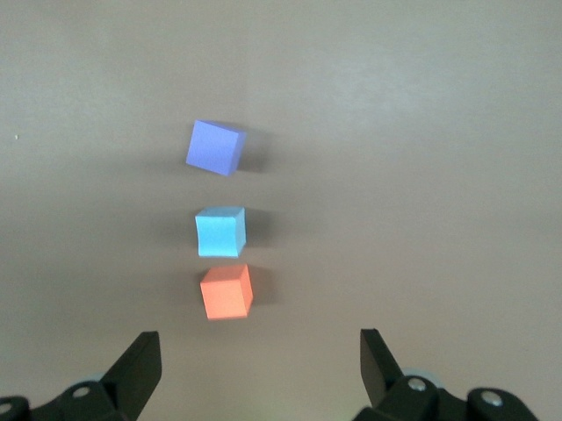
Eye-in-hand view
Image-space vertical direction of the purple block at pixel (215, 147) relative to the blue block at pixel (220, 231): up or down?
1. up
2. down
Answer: 1.
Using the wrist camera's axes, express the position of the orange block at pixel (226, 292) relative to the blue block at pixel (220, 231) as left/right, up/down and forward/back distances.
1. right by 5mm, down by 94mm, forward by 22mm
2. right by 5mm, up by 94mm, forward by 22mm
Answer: 1.
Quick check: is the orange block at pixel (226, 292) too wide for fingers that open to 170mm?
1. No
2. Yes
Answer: 1.
